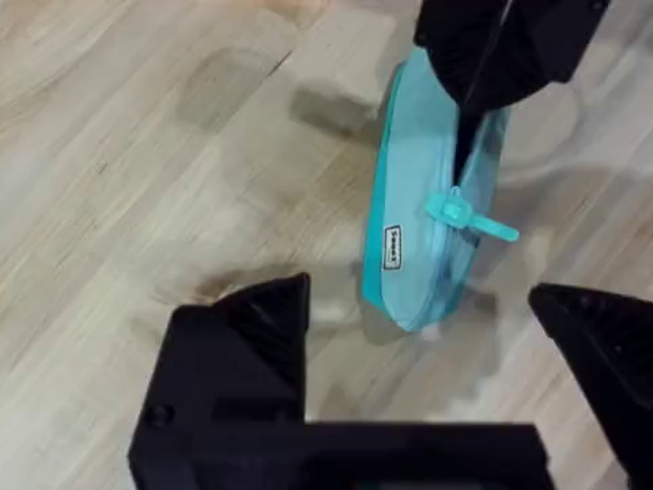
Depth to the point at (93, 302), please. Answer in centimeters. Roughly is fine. 40 cm
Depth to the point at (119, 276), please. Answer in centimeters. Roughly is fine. 40 cm
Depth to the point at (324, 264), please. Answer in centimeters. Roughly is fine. 41 cm
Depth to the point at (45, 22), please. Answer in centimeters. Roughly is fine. 43 cm
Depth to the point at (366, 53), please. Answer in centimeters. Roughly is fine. 43 cm
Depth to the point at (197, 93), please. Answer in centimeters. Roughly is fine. 43 cm
